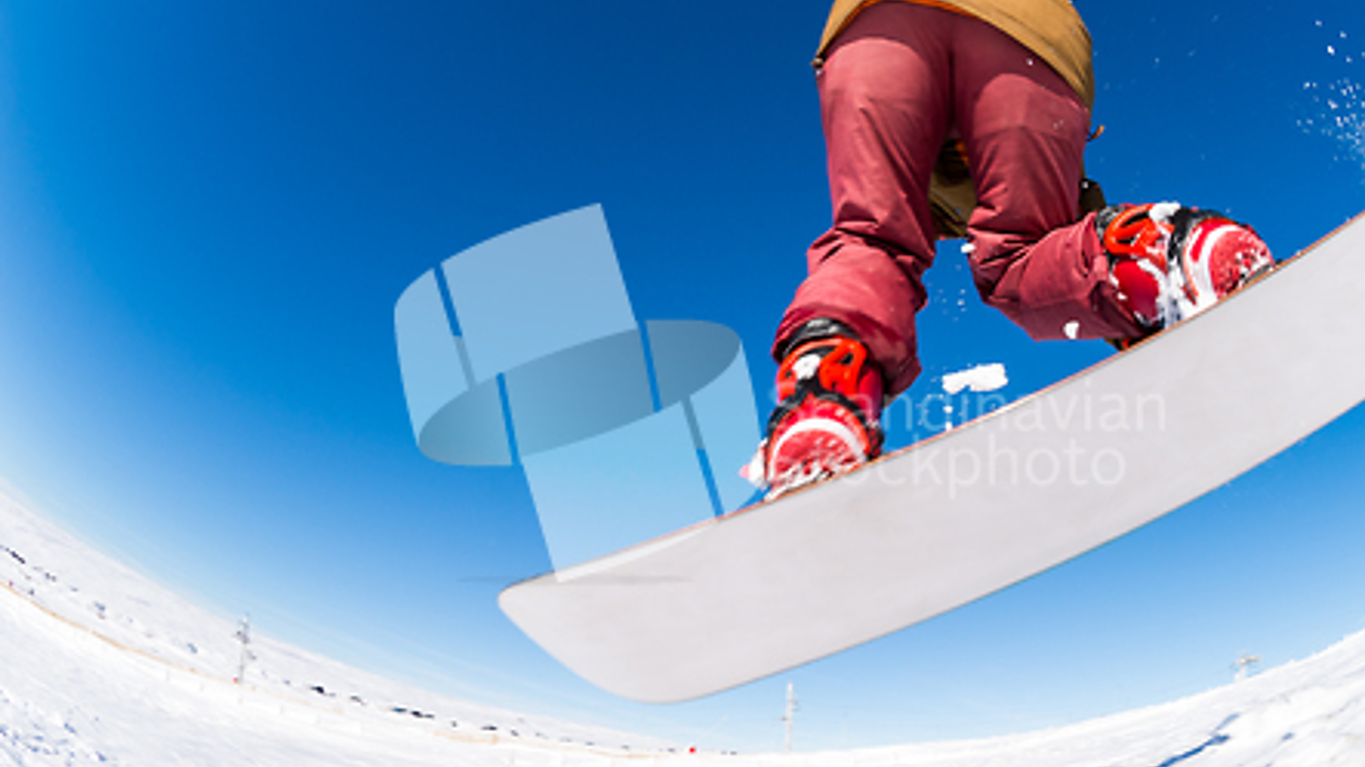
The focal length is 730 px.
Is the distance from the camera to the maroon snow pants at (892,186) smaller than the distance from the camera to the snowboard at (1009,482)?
nope

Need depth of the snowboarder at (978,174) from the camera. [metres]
Roughly 1.361m.

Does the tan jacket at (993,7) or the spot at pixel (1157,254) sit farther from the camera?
The tan jacket at (993,7), it's more distant.

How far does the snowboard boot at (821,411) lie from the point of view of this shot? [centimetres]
Estimated at 102.9cm.

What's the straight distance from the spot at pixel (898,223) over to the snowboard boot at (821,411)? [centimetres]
Just about 41.8cm.

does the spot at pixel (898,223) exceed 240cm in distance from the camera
nope

